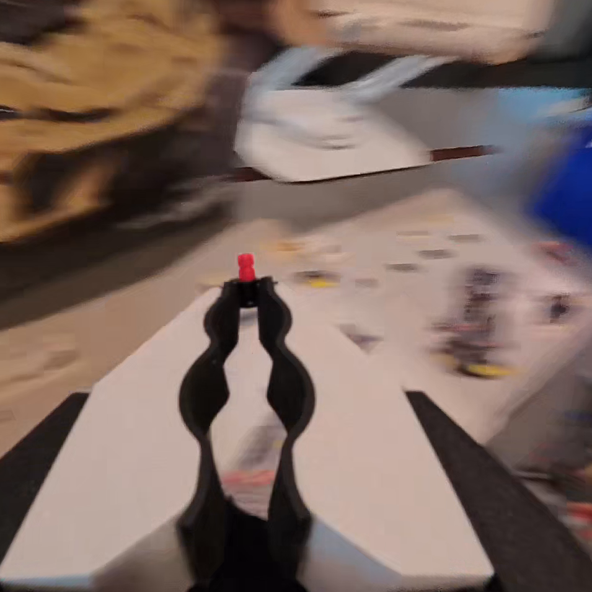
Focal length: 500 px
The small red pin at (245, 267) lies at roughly 144 millimetres from the camera.
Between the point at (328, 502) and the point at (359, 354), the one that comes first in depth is the point at (328, 502).
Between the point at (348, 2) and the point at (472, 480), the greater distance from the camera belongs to the point at (348, 2).
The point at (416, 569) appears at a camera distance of 63 millimetres.
